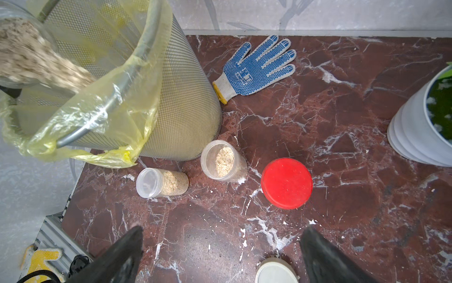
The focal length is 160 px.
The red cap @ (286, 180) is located 15.7 cm from the end effector's fingertips.
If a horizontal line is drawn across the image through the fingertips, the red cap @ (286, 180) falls above it.
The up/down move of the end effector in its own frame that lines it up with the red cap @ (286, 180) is 5.6 cm down.
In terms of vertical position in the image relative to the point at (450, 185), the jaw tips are further down.
